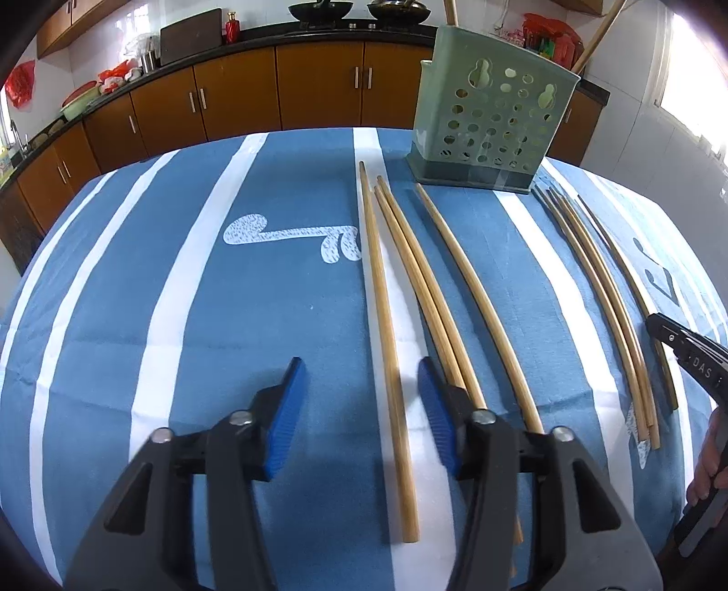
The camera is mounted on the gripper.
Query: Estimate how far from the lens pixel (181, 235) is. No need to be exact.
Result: 18 centimetres.
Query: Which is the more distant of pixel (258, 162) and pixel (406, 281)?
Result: Pixel (258, 162).
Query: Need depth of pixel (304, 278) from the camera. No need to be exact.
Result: 16 centimetres.
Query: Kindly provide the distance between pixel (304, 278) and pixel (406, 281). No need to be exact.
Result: 6 centimetres.
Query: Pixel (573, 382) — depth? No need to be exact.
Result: 13 centimetres.
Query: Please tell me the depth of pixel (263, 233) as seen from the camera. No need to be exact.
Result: 19 centimetres.
